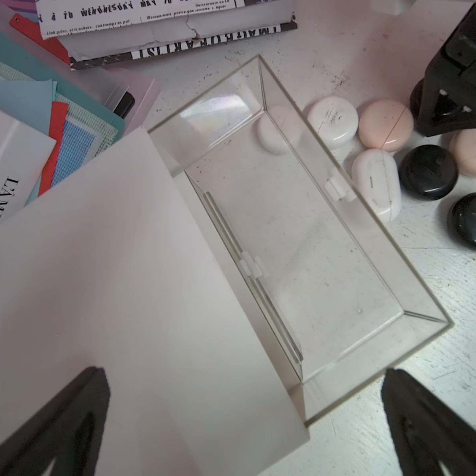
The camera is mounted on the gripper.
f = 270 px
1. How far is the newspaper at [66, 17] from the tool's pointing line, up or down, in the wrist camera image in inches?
up: 5.6
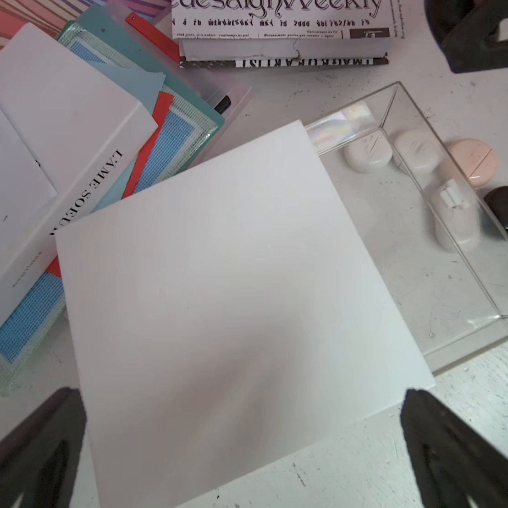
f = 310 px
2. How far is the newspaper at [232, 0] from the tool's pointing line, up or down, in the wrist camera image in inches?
up: 5.8
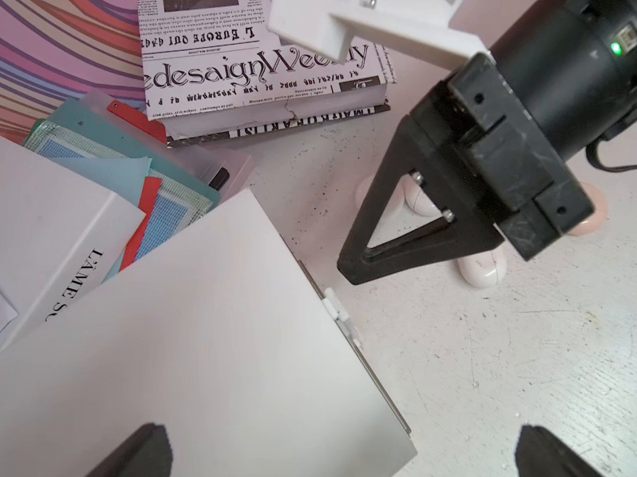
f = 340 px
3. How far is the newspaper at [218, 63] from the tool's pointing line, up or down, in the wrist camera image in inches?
up: 3.8
